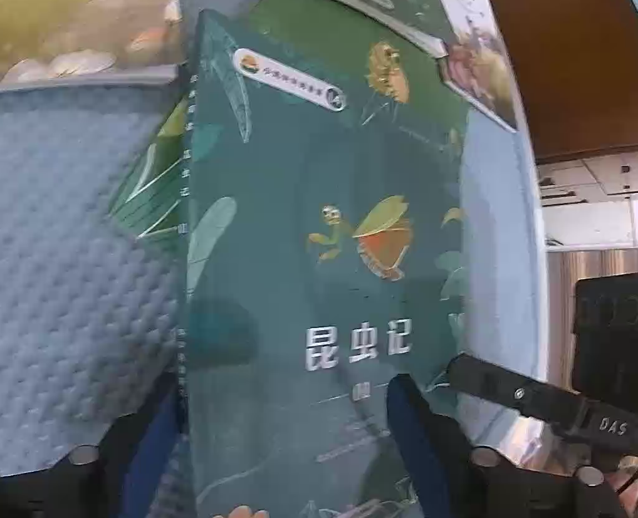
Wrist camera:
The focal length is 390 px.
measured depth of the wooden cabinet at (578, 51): 41.8 centimetres
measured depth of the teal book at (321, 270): 15.2 centimetres
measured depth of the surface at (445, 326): 22.4 centimetres
